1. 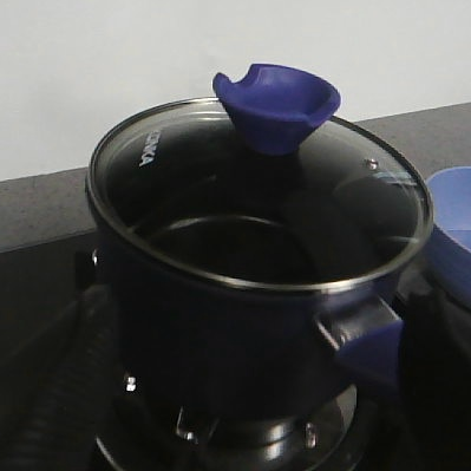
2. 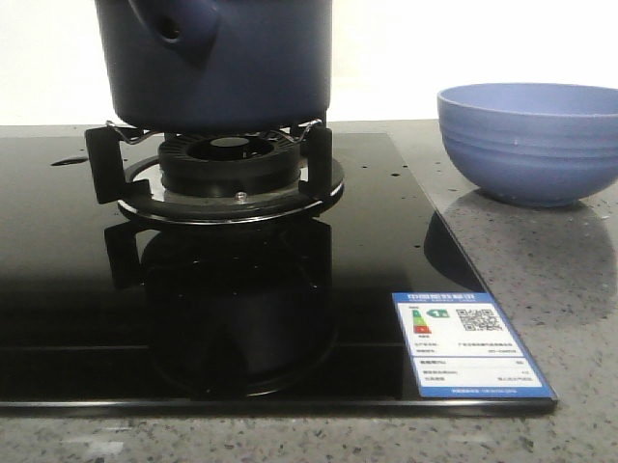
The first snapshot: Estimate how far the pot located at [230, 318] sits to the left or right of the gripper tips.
left by 12mm

